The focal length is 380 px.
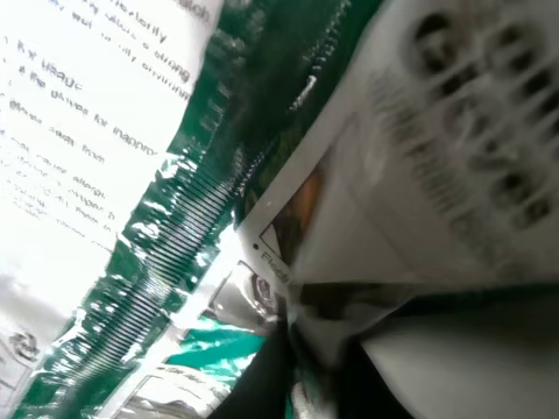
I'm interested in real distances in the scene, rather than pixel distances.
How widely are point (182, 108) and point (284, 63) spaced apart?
0.021 m

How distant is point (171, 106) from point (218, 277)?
0.122ft

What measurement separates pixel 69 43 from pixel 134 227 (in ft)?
0.122

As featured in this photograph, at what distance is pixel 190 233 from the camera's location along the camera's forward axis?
0.268 feet

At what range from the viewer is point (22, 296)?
101 mm

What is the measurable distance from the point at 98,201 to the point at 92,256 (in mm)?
15

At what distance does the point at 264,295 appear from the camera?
0.282 ft

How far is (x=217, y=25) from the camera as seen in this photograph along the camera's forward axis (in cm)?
6.4

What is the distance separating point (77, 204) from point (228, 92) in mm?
44

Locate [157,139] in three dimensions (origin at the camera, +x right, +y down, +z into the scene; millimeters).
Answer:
(-23, -14, 75)

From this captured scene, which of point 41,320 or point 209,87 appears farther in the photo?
point 41,320

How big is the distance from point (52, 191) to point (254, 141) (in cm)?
4.8

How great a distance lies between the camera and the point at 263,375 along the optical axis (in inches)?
2.75

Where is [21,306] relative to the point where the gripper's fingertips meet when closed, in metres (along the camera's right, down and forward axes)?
(-0.073, -0.008, 0.008)

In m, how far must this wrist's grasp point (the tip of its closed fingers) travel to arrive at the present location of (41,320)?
0.069

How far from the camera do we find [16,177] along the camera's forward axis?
0.087 metres

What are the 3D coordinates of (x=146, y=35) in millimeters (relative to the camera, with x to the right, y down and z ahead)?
(-23, -31, 68)

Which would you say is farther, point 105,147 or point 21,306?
point 21,306

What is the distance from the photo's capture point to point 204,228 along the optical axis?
0.265ft

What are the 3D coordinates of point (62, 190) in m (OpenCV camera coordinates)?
(-0.047, -0.004, 0.086)

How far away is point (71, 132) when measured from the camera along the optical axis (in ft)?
0.260

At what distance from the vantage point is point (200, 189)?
0.077 metres
